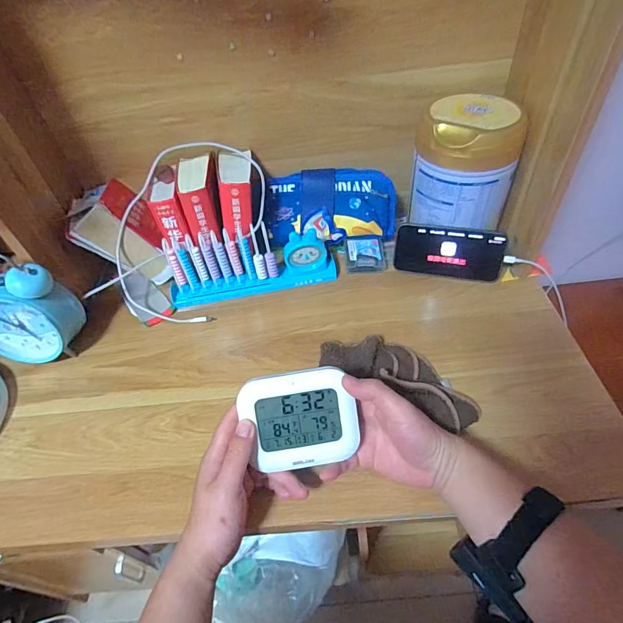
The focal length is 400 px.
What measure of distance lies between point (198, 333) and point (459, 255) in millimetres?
383

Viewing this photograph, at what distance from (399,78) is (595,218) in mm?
663

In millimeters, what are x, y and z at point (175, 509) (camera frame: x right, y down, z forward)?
(-136, 198, 398)

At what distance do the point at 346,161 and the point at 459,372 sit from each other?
1.179 ft

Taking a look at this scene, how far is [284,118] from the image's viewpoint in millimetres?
568

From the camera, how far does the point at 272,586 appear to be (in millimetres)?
752

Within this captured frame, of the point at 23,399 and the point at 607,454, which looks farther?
the point at 23,399

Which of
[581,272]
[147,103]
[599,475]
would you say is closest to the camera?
[599,475]

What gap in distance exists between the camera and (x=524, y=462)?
405 mm

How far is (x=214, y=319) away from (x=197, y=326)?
1.02 inches

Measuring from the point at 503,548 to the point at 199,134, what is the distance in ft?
1.985

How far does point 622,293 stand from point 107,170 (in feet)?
3.472

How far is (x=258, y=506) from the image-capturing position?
0.396 m

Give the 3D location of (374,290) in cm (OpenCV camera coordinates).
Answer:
(9.1, -3.1, 57.7)

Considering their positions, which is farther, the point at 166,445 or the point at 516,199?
the point at 516,199

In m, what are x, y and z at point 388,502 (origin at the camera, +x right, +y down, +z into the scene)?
(0.075, 0.186, 0.388)

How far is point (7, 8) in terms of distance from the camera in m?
0.482

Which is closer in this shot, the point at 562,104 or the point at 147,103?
the point at 562,104

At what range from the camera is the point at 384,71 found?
1.731ft

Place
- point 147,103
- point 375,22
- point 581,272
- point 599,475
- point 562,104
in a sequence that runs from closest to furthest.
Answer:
point 599,475 → point 562,104 → point 375,22 → point 147,103 → point 581,272

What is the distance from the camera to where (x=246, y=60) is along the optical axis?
1.661 ft

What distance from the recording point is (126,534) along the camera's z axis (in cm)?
39.3

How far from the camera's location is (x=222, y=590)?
73.7cm
